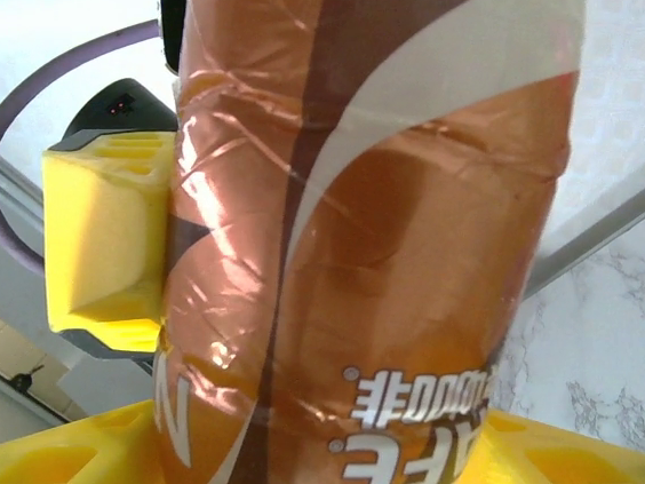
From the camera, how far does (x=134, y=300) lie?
6.2 cm

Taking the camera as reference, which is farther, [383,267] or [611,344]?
[611,344]

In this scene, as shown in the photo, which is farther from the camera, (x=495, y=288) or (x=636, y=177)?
(x=636, y=177)

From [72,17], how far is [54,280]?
2.099 feet

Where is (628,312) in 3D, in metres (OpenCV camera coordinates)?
(0.338, 0.078, 0.501)

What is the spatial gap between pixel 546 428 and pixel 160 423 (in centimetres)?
6.5

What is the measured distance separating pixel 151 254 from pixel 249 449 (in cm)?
3.0

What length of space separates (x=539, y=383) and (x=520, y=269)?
0.527 metres

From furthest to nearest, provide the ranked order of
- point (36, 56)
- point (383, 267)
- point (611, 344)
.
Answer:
point (36, 56) > point (611, 344) > point (383, 267)

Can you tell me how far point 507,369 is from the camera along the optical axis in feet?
1.867

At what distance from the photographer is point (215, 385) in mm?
56

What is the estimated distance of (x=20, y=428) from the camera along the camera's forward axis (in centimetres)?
212.2

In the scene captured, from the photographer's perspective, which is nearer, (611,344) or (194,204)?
(194,204)

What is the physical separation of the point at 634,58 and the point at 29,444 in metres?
0.720

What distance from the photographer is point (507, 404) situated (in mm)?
529

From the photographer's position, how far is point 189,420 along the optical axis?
6.4 centimetres

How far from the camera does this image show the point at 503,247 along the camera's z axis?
0.208ft

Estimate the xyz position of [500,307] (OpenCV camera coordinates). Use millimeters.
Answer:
(26, 9, 66)

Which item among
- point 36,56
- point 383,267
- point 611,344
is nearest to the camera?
point 383,267

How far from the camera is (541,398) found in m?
0.502

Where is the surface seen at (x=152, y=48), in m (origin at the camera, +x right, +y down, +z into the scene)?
(-0.223, -0.253, 0.584)

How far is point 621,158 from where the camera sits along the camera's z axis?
2.061ft

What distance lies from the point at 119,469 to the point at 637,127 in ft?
2.405
